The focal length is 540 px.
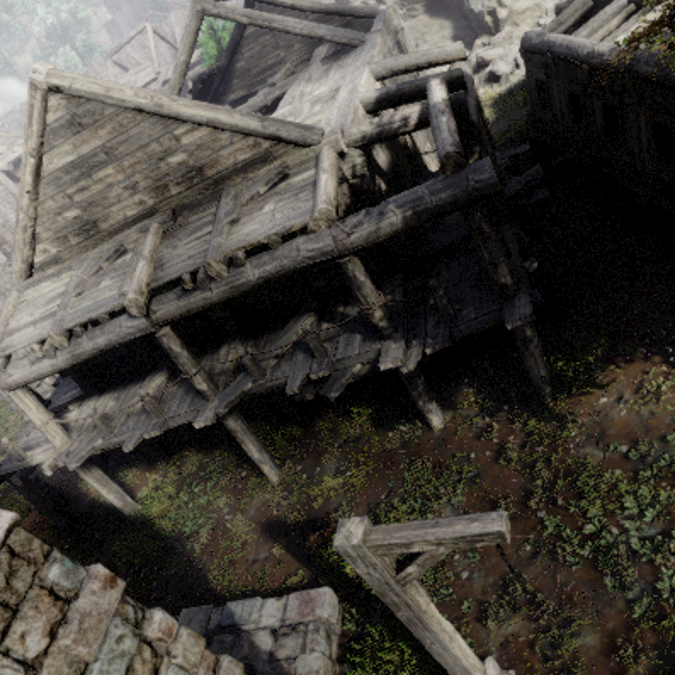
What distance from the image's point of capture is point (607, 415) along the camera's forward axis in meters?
9.78

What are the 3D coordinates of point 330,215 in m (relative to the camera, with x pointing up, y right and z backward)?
(2.03, -0.07, -9.88)

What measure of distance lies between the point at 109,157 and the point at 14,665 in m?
10.3

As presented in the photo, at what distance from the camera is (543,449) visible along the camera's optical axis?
9.96 metres

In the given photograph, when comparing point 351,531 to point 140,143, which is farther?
point 140,143

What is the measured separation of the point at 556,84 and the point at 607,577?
14.3m

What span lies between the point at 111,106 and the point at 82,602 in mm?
9702

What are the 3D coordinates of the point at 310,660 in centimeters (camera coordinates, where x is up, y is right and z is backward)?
(-538, -45, -842)

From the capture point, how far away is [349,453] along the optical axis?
1271cm

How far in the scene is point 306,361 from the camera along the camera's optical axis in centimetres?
1149

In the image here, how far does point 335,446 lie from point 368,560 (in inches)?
334

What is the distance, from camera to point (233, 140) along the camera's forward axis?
1160 cm

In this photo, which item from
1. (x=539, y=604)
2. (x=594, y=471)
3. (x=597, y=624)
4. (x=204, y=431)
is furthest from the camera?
(x=204, y=431)

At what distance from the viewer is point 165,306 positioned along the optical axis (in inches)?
443

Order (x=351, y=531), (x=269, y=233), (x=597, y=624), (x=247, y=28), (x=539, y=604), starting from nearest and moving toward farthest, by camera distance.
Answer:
(x=351, y=531) < (x=597, y=624) < (x=539, y=604) < (x=269, y=233) < (x=247, y=28)

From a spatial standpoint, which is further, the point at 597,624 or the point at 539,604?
the point at 539,604

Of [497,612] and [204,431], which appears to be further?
[204,431]

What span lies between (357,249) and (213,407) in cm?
467

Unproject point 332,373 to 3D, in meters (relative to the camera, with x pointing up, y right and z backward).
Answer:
(-0.78, -0.07, -10.89)

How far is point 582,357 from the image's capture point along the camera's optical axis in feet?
35.6

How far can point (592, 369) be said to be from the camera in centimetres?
1081

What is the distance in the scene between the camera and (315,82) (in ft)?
57.6

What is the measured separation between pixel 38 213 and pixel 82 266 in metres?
1.41
